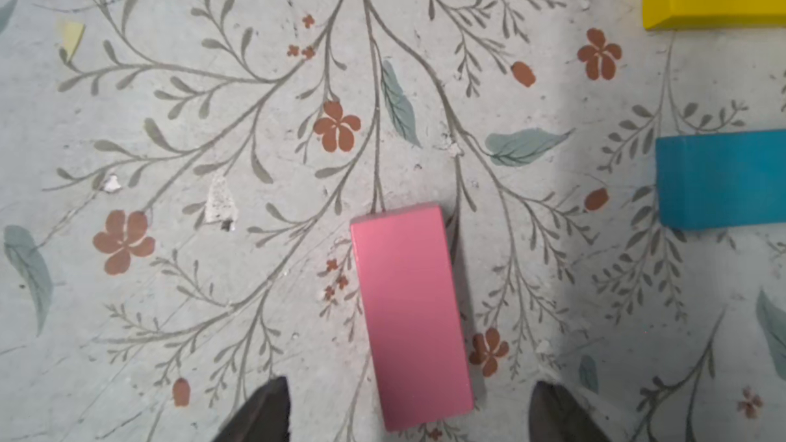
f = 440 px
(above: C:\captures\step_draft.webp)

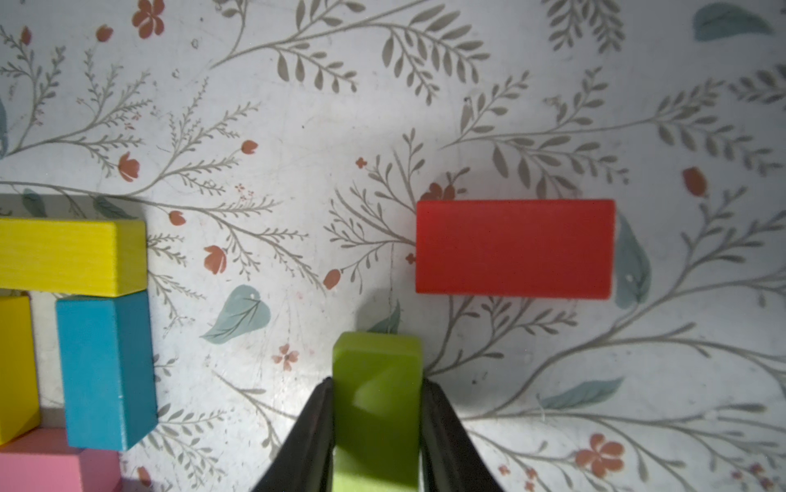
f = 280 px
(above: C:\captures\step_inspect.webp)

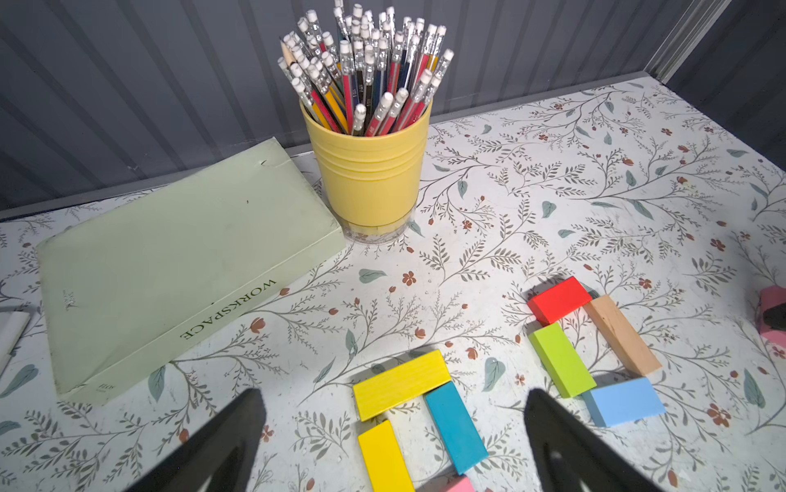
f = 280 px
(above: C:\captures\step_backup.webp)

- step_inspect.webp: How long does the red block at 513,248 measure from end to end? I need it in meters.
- 0.060 metres
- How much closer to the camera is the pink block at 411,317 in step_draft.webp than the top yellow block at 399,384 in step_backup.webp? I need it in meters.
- 0.124 metres
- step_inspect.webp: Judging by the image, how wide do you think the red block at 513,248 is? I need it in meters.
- 0.029 metres
